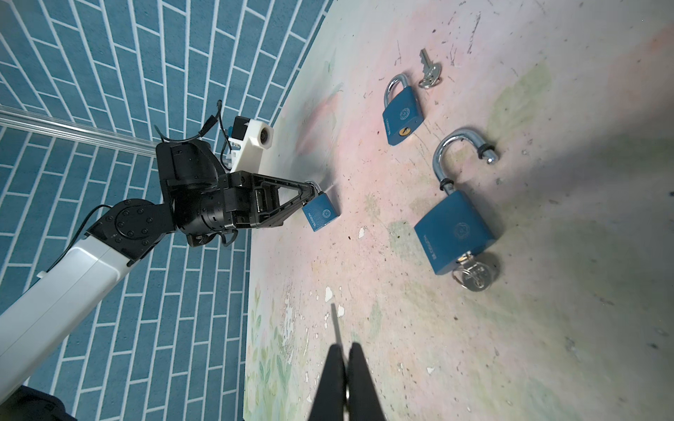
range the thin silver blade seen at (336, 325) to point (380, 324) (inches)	3.3
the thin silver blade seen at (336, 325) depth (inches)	11.6
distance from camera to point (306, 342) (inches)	14.1
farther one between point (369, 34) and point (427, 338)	point (369, 34)
